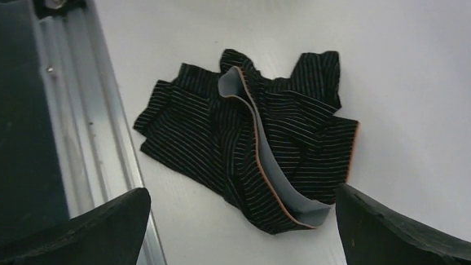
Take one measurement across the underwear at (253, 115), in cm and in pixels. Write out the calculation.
Actual size ≈ 20.6 cm
Endpoints: (178, 74), (348, 168)
Apparent size = √((348 - 178)² + (168 - 74)²) = 194 px
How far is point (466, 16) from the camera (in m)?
0.364
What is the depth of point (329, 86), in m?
0.320
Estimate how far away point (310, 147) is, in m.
0.315
